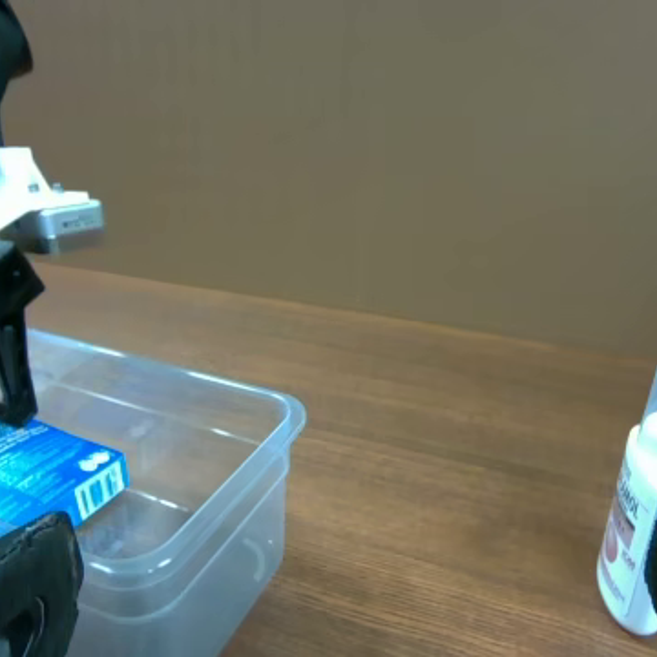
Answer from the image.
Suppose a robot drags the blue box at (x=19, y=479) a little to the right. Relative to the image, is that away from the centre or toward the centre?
Toward the centre
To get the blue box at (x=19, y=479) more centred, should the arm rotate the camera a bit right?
No
